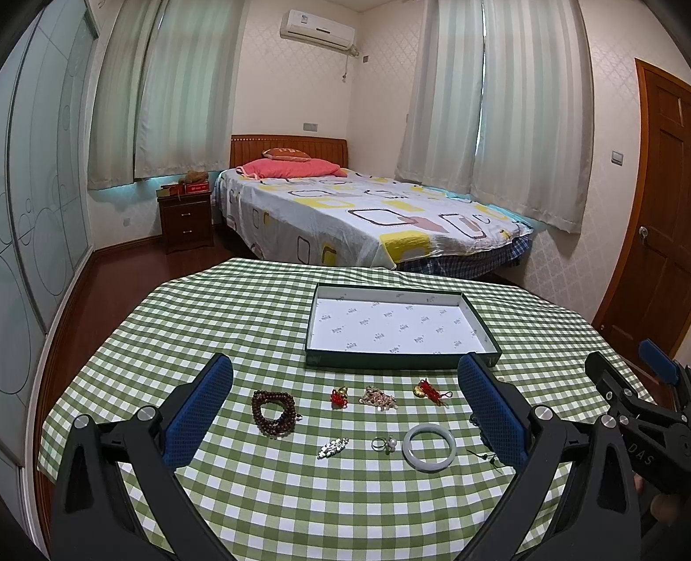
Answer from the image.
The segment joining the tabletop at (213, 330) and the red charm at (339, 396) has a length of 10.3 inches.
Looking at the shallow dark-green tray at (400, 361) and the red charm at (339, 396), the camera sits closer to the red charm.
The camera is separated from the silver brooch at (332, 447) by 10.7 inches.
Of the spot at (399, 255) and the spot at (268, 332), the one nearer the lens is the spot at (268, 332).
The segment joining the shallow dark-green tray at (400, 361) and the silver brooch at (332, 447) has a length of 6.8 inches.
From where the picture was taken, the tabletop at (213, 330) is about 17.5 inches away.
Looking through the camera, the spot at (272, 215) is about 50.7 inches away.
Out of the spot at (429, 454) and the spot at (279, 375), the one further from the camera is the spot at (279, 375).
